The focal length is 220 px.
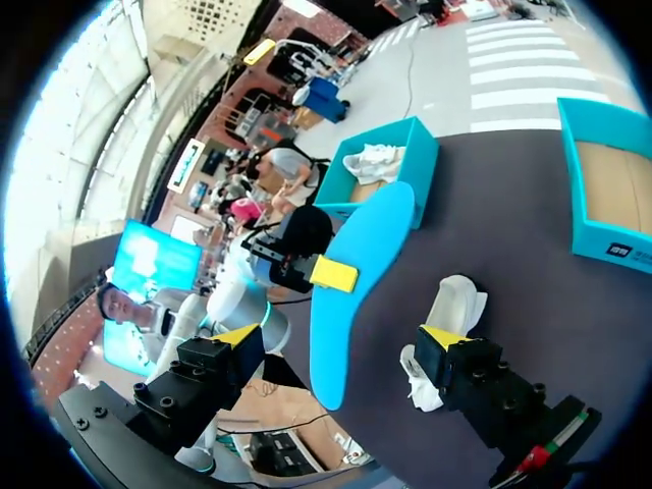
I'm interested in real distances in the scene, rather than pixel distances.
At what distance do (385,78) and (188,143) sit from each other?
5830mm

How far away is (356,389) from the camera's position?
0.528 m

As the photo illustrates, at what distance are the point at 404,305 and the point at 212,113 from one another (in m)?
7.346

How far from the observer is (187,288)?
118.3 cm

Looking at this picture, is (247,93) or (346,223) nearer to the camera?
(346,223)

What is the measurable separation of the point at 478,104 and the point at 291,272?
2088 millimetres

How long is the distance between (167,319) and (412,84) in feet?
10.965

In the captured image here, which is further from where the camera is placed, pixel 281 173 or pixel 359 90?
pixel 359 90

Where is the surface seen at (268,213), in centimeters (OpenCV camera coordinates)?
(-122.9, -63.7, 349.6)

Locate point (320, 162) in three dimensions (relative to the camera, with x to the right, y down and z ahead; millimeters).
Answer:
(-202, -894, 2044)

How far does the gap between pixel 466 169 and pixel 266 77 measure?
6.876 m

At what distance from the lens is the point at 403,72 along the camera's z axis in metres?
2.290

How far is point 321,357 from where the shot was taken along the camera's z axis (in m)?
0.202

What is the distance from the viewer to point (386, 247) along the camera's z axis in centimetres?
17.7

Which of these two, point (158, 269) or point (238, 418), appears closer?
point (158, 269)

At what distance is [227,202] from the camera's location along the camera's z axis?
334.9 cm

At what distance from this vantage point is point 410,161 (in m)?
0.492

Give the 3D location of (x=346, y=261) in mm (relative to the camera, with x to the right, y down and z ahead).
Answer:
(6, 10, 199)

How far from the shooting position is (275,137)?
4.401m

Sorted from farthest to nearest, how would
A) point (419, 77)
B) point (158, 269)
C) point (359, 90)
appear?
point (359, 90) > point (419, 77) > point (158, 269)

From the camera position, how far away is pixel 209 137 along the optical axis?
198.85 inches

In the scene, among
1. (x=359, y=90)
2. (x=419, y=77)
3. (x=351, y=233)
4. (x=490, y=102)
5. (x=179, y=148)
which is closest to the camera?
(x=351, y=233)

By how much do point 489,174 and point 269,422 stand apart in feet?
10.662
